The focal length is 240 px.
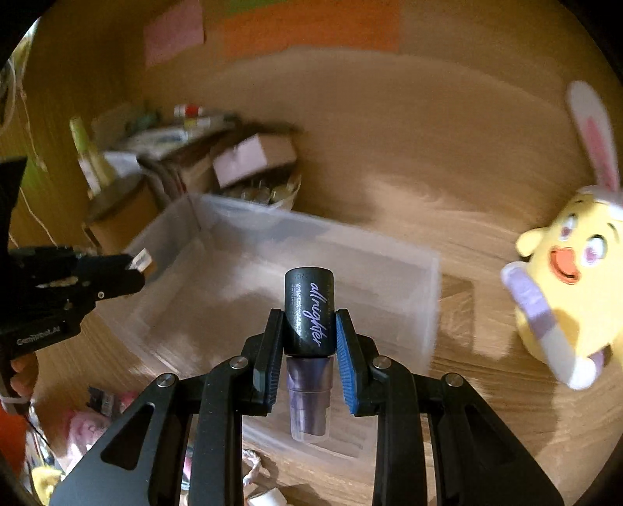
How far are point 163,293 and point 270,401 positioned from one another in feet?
0.737

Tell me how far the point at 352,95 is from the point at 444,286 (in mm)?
226

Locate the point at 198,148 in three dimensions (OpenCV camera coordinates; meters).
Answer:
(-0.122, -0.123, 0.231)

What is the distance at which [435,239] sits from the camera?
0.910 feet

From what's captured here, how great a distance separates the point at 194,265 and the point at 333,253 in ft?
0.544

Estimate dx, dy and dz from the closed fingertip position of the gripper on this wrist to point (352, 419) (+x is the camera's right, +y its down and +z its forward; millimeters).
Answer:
(34, 87, 23)

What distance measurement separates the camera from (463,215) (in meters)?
0.240

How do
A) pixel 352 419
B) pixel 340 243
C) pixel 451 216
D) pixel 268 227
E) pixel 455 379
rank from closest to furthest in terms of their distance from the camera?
pixel 455 379 → pixel 352 419 → pixel 340 243 → pixel 268 227 → pixel 451 216

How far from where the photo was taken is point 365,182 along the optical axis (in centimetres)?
27.4

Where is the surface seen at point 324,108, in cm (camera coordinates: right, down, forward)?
(2.0, -16.5, 22.7)

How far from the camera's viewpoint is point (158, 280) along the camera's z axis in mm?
228

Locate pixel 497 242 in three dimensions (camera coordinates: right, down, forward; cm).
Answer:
(24.4, -2.1, 23.6)

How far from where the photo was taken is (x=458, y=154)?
0.648 ft

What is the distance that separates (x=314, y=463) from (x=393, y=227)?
277mm

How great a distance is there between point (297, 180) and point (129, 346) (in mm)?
270

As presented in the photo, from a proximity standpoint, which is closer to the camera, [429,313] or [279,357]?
[279,357]

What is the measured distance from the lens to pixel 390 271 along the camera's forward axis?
0.197 metres

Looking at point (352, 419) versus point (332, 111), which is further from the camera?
point (332, 111)

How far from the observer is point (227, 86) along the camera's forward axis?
0.243 meters

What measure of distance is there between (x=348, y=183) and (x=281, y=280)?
0.472 ft

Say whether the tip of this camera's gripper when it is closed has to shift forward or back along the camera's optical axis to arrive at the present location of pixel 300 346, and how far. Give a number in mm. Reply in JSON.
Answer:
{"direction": "back", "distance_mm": 26}

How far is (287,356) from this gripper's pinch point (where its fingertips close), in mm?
26

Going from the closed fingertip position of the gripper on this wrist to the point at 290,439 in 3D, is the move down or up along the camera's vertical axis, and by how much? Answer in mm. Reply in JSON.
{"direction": "down", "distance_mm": 101}

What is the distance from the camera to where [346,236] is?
19.0cm

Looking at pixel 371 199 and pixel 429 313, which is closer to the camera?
pixel 429 313

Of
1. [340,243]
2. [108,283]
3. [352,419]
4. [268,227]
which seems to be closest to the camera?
[108,283]

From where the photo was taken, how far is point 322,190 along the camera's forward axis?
1.006 ft
